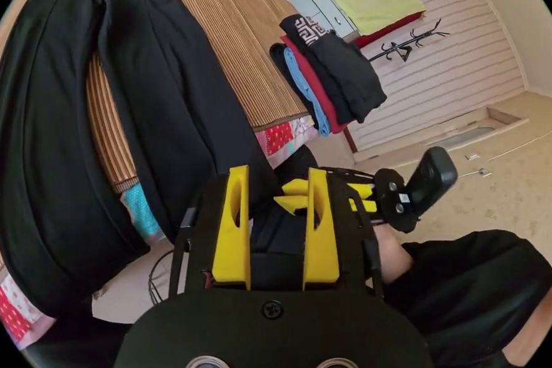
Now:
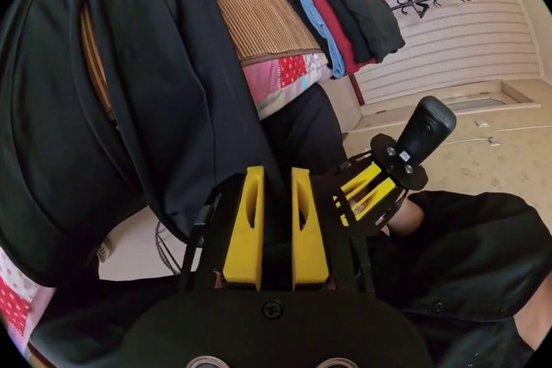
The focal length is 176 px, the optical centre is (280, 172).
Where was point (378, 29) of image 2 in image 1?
[358, 90]
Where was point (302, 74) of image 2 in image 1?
[289, 140]
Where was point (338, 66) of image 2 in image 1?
[323, 126]
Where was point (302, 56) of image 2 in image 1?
[288, 122]
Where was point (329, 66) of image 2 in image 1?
[315, 127]
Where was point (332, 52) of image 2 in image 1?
[318, 114]
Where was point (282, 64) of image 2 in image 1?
[269, 134]
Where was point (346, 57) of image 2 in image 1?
[330, 119]
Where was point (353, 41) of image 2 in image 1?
[336, 103]
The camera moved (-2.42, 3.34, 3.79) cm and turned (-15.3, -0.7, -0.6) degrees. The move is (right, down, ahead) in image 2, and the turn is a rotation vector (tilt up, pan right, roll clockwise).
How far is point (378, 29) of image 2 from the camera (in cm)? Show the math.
Match in image 1: (358, 90)
Lens distortion: too large to triangulate
Depth by eye: about 31.7 cm
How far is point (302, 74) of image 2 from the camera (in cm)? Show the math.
Match in image 1: (289, 140)
Lens distortion: too large to triangulate
Depth by eye: about 39.2 cm
